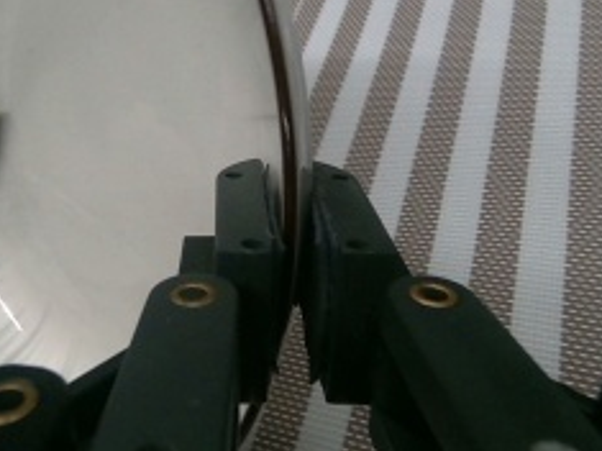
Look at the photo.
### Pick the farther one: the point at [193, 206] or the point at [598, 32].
point at [598, 32]

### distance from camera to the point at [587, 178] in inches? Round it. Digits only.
7

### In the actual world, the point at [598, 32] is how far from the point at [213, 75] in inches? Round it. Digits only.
6

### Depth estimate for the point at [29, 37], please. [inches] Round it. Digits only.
6

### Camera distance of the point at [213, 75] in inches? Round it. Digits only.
5

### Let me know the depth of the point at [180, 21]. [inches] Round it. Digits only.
5

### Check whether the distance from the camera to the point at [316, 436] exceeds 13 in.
Nope.

